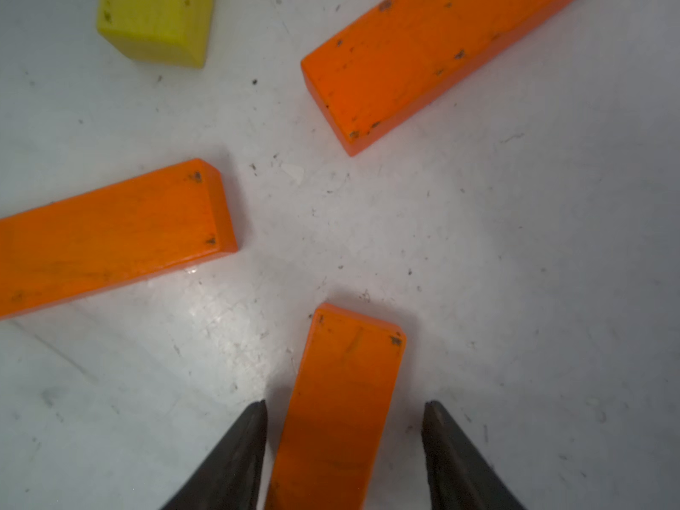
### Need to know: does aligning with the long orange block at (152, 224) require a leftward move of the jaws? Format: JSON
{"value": true}

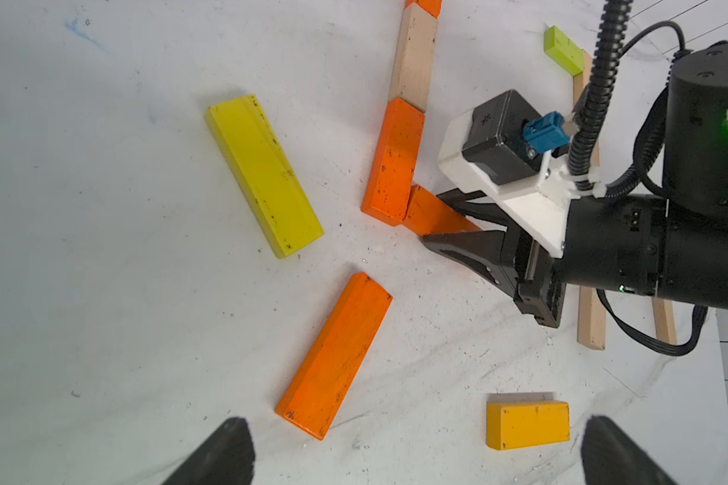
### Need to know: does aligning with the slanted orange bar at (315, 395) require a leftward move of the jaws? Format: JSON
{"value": true}

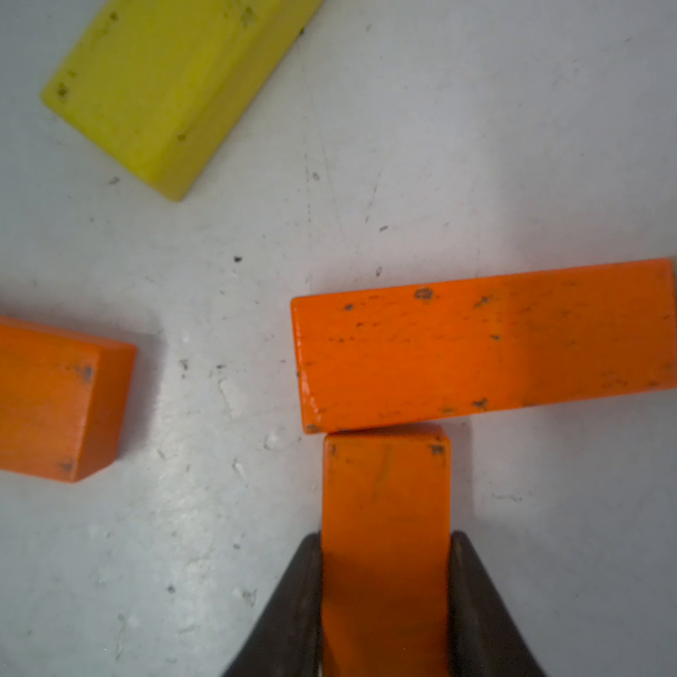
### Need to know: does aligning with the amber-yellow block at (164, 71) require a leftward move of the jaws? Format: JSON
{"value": true}

